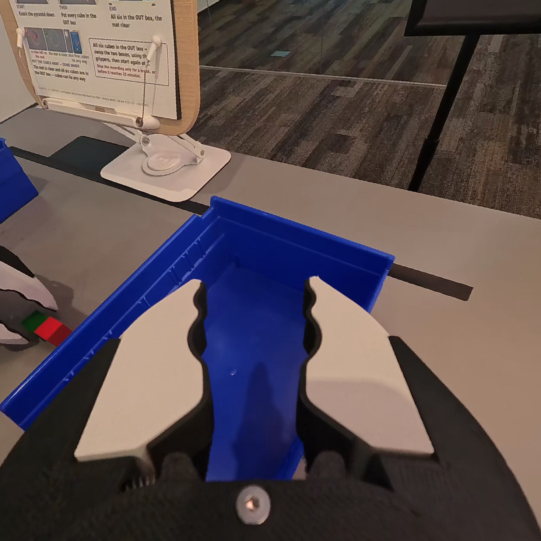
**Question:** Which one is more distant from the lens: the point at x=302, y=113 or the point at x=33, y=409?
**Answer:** the point at x=302, y=113

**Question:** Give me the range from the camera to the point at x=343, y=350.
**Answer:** 3.4 inches

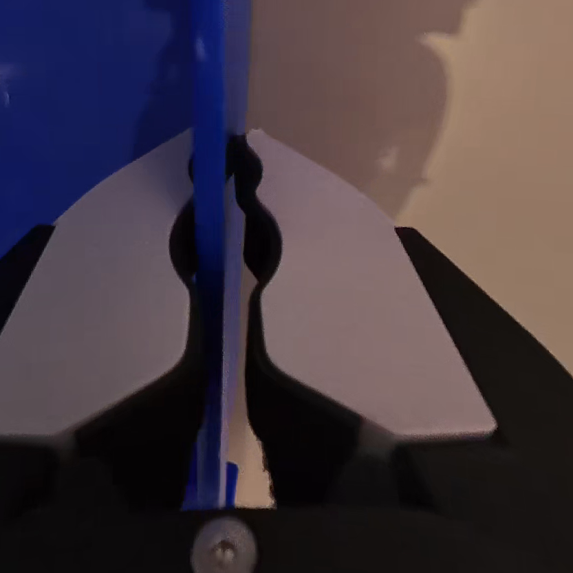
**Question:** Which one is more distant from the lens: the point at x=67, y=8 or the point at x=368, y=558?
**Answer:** the point at x=67, y=8

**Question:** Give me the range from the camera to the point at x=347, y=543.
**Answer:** 2.3 inches

